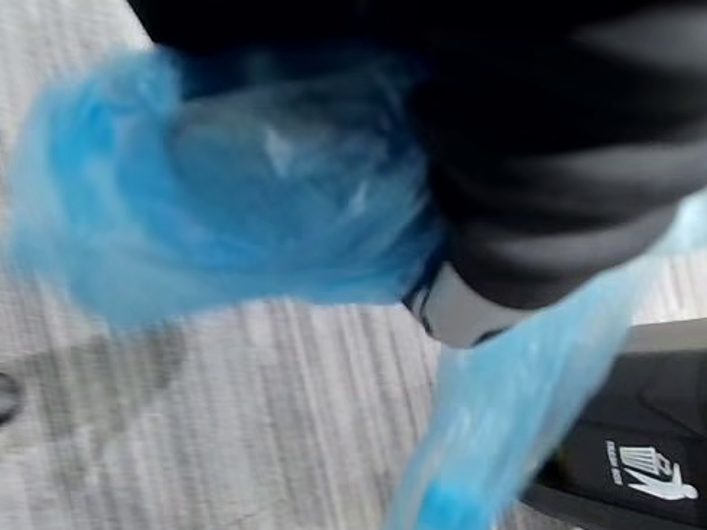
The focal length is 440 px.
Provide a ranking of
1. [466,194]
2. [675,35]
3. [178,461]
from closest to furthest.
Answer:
1. [675,35]
2. [466,194]
3. [178,461]

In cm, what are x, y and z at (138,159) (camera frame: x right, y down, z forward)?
(-3.9, -1.9, 8.1)

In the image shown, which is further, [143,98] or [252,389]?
[252,389]

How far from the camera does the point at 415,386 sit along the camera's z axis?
0.72 m

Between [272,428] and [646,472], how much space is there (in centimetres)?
48.6

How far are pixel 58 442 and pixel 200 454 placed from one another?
152 mm

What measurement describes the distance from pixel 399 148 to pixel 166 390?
54.5 cm

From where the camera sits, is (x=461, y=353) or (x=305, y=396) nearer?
(x=461, y=353)

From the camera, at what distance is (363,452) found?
64.7cm

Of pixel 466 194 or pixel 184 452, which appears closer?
pixel 466 194

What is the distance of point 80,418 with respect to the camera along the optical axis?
0.49m

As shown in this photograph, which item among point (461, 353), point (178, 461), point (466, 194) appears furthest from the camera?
point (178, 461)

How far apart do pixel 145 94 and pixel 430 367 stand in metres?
0.71

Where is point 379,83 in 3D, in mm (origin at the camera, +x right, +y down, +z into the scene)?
(4, -28, 71)

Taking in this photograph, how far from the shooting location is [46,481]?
0.46 m

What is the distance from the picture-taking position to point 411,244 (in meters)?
0.09

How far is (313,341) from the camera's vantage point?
2.091 ft

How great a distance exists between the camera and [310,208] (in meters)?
0.08

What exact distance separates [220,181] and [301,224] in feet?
0.05

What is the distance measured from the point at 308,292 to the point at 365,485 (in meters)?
0.63

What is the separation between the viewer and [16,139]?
50.8 centimetres

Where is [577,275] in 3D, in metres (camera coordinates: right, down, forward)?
(0.034, 0.002, 0.066)

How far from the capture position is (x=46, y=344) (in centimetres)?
48.7
